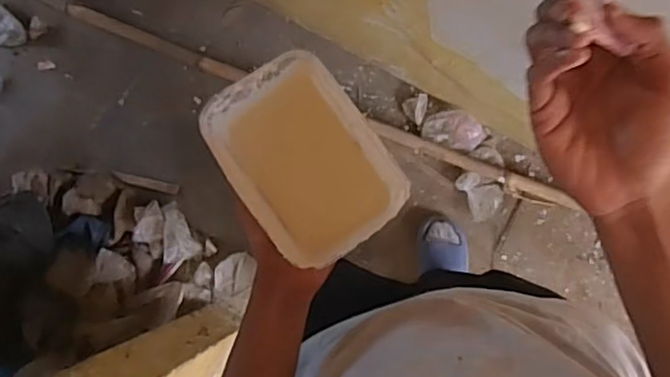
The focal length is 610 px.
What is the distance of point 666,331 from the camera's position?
0.388 m

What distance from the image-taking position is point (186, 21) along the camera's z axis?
1560mm

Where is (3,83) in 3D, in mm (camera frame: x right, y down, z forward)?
(-865, -274, 1593)

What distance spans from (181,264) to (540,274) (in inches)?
33.99

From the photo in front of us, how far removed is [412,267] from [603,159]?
1.172 metres

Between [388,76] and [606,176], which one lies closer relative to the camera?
[606,176]

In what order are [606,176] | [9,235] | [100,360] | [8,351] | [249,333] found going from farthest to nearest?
[8,351] → [9,235] → [100,360] → [249,333] → [606,176]

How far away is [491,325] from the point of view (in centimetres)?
47.3

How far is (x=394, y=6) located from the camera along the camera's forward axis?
947 millimetres

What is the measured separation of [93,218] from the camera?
1.477m

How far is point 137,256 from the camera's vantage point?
1488 millimetres

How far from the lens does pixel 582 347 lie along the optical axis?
0.489m

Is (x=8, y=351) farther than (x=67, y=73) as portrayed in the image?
No

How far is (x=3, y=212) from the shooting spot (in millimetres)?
1331

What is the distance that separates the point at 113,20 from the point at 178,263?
2.103 ft

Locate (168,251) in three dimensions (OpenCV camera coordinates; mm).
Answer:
(-402, 153, 1472)

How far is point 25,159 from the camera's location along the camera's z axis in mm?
1592

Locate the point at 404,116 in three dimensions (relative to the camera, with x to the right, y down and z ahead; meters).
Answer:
(0.167, -0.174, 1.472)

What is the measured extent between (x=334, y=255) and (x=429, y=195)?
3.344 ft

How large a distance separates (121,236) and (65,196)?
16.2cm

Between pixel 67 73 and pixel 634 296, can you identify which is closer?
pixel 634 296

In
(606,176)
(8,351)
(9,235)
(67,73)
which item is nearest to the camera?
(606,176)

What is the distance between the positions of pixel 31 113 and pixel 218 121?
4.213ft
